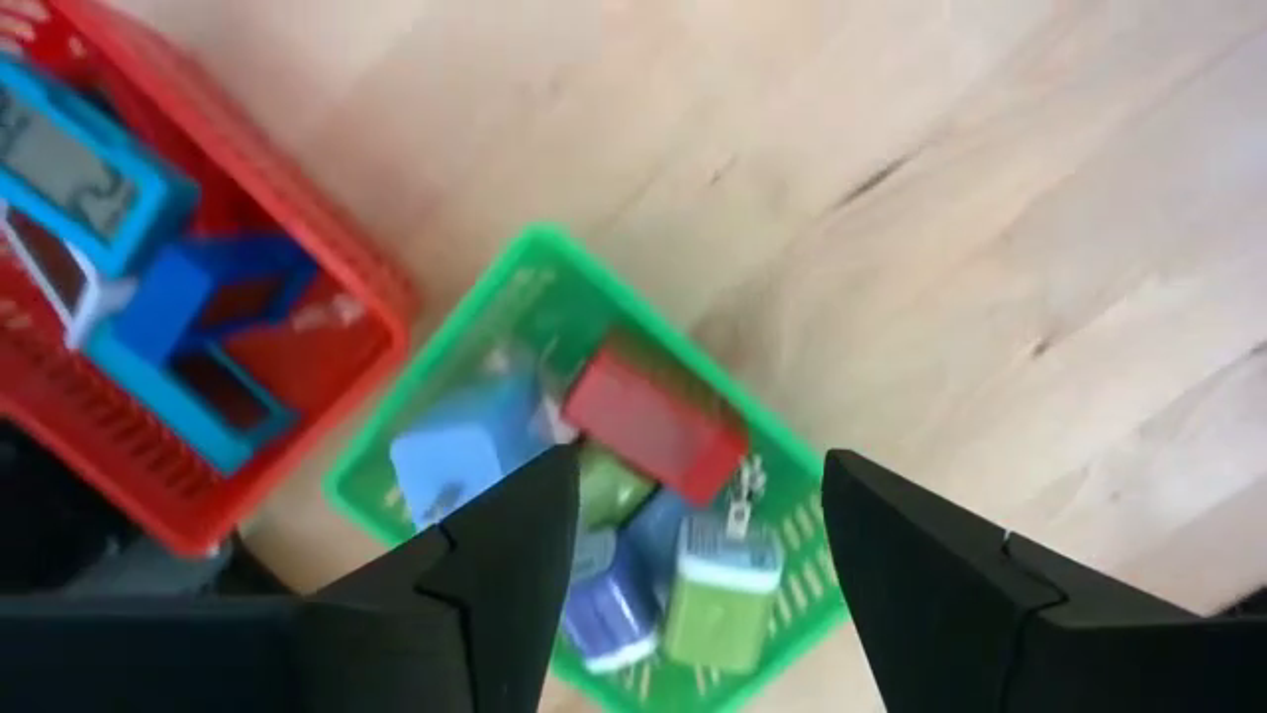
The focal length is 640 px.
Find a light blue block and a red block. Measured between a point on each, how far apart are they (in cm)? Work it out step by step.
Light blue block: pixel (460, 452), depth ≈ 16.2 cm
Red block: pixel (654, 422), depth ≈ 19.7 cm
Difference in the image plane ≈ 5.0 cm
Depth difference = 19.7 - 16.2 = 3.5 cm
Straight-line distance = sqrt(difference in the image plane^2 + depth difference^2) = sqrt(5.0^2 + 3.5^2) = 6.1 cm
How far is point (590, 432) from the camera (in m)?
0.20
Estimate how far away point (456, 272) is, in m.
0.23
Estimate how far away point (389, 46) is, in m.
0.22
